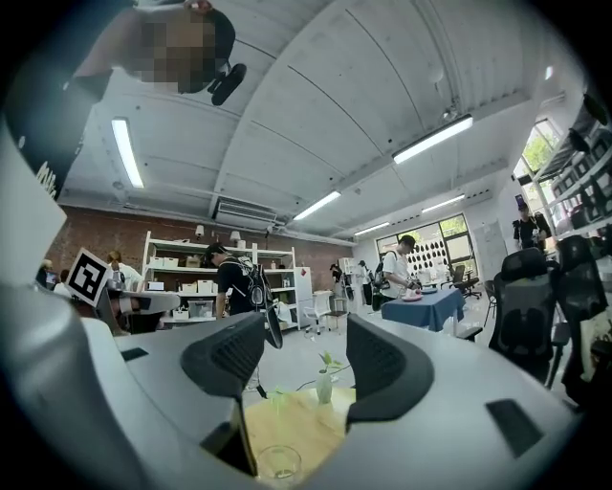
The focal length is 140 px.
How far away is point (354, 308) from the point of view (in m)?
4.64

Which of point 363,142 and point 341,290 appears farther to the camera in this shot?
point 341,290

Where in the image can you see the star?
(277,394)

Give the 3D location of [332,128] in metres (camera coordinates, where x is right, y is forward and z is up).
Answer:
(0.352, 1.605, 1.502)

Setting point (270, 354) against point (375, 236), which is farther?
point (375, 236)

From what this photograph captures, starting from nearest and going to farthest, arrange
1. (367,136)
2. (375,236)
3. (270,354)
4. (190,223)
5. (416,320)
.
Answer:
(416,320)
(367,136)
(270,354)
(190,223)
(375,236)

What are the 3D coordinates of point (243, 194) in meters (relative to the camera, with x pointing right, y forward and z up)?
(-1.325, 2.863, 1.020)

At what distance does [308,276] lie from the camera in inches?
152.24

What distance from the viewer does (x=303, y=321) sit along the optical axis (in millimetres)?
3424

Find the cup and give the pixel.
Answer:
(279, 462)

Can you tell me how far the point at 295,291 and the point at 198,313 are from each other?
2145mm

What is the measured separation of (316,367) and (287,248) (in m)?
3.32

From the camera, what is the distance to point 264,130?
1553mm

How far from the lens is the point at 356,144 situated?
73.32 inches

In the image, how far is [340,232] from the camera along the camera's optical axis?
5.22 metres

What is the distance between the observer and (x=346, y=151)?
1998mm

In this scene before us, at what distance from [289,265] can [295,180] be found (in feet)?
7.19

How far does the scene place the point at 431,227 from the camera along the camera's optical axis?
14.591ft

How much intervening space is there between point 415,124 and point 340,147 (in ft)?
3.82
